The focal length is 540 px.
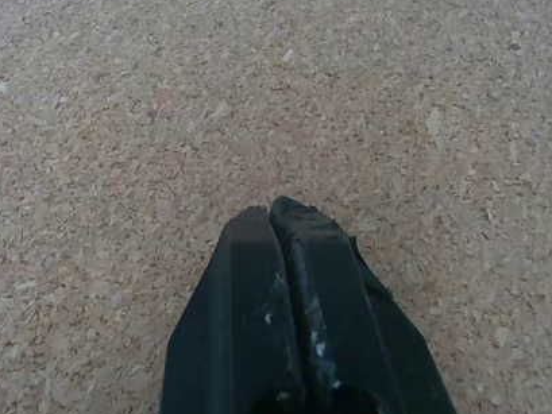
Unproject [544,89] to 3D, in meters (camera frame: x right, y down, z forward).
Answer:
(0.063, -0.028, 0.129)

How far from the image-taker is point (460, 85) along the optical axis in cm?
13.0

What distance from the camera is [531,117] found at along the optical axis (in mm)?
124

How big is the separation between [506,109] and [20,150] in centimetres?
11.4

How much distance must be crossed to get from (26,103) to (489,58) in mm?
118

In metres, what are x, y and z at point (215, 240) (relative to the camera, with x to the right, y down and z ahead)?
(-0.012, 0.007, 0.107)

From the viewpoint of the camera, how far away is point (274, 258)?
74 mm

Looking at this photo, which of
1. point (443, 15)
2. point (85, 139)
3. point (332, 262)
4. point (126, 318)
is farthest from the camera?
point (443, 15)

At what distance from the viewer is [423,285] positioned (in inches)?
3.98

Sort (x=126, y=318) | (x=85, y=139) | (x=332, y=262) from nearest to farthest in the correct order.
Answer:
1. (x=332, y=262)
2. (x=126, y=318)
3. (x=85, y=139)

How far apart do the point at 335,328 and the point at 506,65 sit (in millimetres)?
99

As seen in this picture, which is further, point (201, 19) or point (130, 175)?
point (201, 19)

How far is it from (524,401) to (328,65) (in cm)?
8.6

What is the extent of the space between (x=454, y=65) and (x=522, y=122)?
0.02m

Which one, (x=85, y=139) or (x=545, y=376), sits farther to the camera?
(x=85, y=139)

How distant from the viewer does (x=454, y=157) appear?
11.8cm

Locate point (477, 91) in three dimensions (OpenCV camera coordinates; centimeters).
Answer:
(4.8, -2.8, 12.9)

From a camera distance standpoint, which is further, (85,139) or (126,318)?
(85,139)

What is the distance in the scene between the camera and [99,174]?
0.384 feet

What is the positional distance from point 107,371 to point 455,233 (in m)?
0.07

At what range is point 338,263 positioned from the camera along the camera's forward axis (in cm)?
7.4

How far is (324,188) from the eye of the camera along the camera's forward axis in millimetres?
114

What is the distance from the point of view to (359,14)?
14.7 cm
